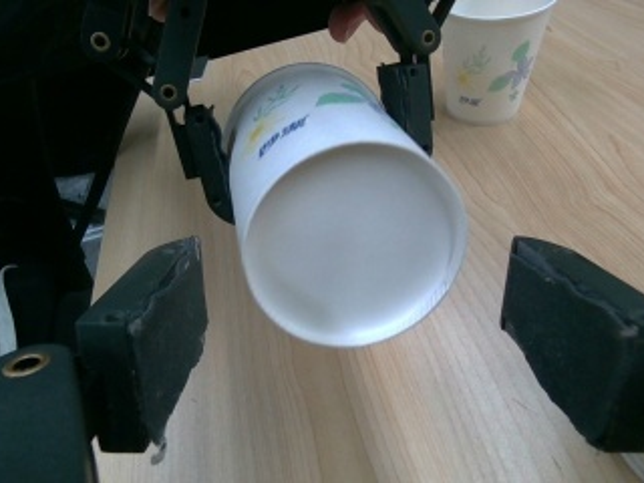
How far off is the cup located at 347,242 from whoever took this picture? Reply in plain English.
Its depth is about 11.0cm.
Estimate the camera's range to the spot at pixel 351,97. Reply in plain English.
It's roughly 12.4cm from the lens.
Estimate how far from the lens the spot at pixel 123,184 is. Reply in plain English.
It's roughly 34.4cm from the lens.
